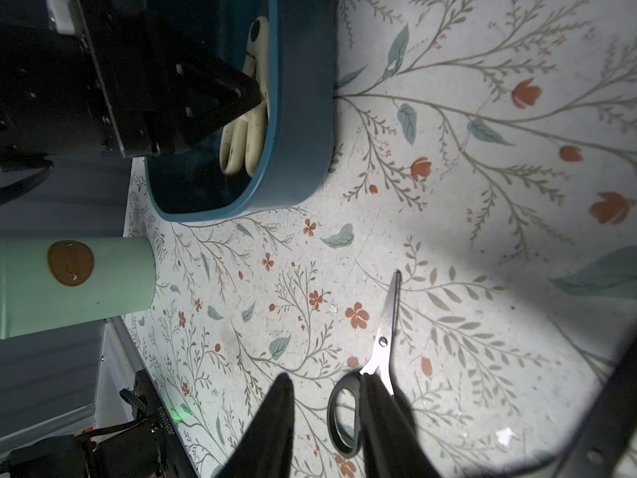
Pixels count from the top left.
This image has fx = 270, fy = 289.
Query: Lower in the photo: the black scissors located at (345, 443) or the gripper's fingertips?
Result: the black scissors located at (345, 443)
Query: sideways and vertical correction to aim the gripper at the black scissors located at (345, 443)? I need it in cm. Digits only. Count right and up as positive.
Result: [1.0, -11.0]
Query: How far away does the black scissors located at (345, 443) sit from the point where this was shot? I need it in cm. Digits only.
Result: 18.0
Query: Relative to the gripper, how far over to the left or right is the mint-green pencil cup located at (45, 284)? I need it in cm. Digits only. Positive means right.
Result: -31.2
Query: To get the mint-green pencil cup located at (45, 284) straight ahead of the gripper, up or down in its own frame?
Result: down
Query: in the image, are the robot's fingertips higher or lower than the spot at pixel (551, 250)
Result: lower
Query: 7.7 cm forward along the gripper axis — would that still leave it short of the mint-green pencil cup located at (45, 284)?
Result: yes
